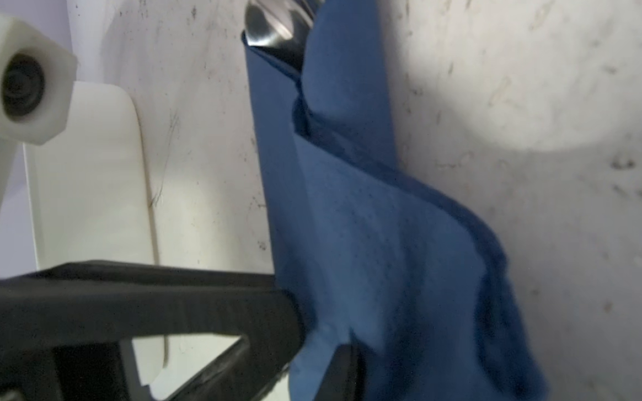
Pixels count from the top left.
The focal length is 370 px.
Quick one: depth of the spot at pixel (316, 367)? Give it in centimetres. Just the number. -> 11.6
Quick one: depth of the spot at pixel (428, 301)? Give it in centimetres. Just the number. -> 7.9
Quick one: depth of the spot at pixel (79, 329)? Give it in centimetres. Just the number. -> 9.8
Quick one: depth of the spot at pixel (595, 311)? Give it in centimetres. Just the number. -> 6.2
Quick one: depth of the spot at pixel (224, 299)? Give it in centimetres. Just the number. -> 10.7
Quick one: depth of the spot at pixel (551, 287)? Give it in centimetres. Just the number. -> 6.8
